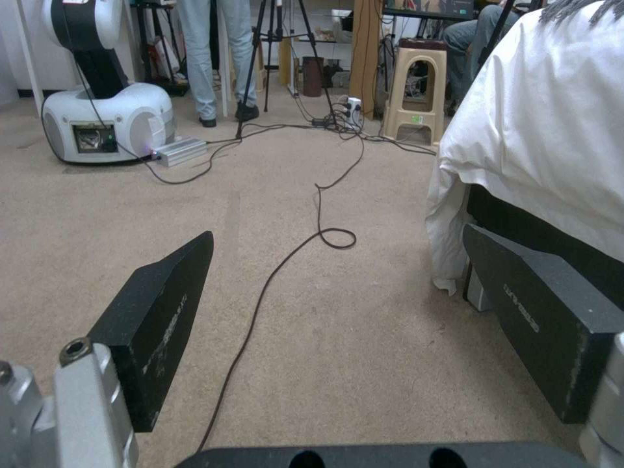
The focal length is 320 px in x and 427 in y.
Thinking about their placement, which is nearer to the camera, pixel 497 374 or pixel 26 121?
pixel 497 374

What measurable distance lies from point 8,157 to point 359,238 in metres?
1.730

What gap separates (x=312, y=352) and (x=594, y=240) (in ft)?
1.713

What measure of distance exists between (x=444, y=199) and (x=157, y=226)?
3.037 ft

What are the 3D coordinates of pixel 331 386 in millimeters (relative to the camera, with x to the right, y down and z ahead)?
(37, 234, 649)

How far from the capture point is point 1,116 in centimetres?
203.5

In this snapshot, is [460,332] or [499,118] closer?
[499,118]

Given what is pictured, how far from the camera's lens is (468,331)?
77.9 cm

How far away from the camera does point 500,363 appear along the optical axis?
2.319 ft

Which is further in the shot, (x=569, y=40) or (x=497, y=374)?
(x=497, y=374)

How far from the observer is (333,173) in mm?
1521

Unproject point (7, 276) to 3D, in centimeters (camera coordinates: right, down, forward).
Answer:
(-85.1, 8.7, 87.0)

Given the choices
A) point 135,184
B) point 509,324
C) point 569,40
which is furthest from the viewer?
point 135,184

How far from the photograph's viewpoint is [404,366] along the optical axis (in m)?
0.692

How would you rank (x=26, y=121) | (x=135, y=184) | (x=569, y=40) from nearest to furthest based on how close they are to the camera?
(x=569, y=40)
(x=135, y=184)
(x=26, y=121)

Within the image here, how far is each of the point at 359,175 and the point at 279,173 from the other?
386 millimetres

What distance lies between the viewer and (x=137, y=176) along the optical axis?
4.638 ft

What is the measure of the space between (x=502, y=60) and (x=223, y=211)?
943 mm

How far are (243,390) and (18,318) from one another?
59.2 cm

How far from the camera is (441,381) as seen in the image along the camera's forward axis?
2.186 feet

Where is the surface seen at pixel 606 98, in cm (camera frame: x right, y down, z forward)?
(39.6, -13.8, 42.2)

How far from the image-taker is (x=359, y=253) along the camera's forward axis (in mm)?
1022

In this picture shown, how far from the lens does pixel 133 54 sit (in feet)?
8.179
